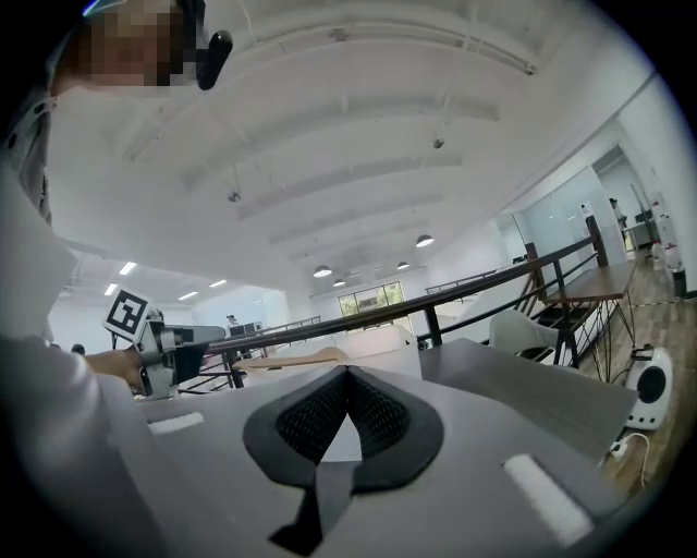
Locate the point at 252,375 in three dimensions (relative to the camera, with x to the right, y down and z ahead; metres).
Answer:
(-0.209, 0.201, 0.299)

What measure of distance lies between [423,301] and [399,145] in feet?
10.638

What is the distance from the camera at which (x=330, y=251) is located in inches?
226.09

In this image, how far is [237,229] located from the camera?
3.363 meters

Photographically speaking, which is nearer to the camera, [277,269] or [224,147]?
[224,147]

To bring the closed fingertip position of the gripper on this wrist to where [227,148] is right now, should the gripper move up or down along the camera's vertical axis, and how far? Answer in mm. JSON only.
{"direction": "up", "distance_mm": 2035}

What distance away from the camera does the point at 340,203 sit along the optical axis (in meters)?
3.824

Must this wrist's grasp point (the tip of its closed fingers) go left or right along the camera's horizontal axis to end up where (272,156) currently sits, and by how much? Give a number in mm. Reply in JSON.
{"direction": "left", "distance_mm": 1254}

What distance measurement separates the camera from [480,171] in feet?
9.502

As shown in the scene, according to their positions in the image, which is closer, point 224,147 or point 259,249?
point 224,147

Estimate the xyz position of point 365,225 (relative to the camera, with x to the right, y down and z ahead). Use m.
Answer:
(0.504, -1.740, 4.818)

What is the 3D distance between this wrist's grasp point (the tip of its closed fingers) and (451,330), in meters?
1.009

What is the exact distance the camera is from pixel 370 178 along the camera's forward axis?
10.697 feet

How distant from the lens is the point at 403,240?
6.092 m

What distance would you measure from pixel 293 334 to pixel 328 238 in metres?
4.463

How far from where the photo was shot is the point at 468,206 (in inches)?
156.89

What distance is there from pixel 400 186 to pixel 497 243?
9.366 ft

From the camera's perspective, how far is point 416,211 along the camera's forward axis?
464.0 cm

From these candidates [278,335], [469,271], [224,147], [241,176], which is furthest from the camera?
[469,271]

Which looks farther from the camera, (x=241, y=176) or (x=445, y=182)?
(x=445, y=182)

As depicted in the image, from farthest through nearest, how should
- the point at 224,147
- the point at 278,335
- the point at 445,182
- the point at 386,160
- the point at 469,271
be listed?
1. the point at 469,271
2. the point at 445,182
3. the point at 386,160
4. the point at 224,147
5. the point at 278,335

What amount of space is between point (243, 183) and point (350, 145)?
6.763ft

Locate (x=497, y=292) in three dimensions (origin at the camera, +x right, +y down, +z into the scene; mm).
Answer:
(2157, 147, 1916)

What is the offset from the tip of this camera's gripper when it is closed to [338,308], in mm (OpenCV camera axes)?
(-499, 1218, 7687)

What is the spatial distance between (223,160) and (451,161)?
4.565 meters

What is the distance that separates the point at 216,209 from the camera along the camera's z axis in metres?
2.655

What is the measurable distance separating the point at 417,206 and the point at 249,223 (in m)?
4.625
